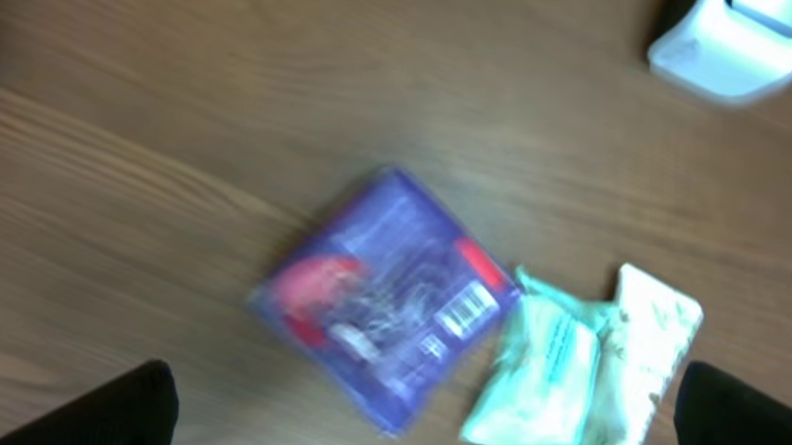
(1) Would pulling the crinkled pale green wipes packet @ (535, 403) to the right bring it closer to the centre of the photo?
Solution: no
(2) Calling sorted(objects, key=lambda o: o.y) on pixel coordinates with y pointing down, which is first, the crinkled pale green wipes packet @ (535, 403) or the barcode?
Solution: the barcode
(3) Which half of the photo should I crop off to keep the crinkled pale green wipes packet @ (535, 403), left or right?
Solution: left
